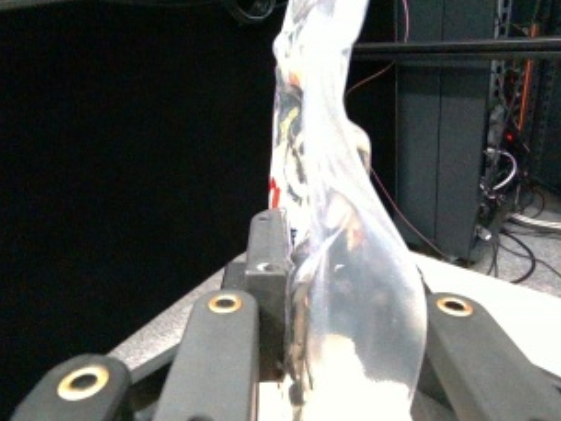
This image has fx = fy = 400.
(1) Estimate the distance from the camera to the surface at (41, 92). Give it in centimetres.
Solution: 69.7
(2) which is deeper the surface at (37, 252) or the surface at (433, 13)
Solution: surface at (433, 13)
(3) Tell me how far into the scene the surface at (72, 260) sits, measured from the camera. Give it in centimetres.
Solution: 79.4
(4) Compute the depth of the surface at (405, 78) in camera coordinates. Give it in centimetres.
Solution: 116.4
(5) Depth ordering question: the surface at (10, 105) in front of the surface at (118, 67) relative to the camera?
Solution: Yes
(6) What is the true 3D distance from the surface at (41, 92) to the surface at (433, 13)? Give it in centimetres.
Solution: 93.6
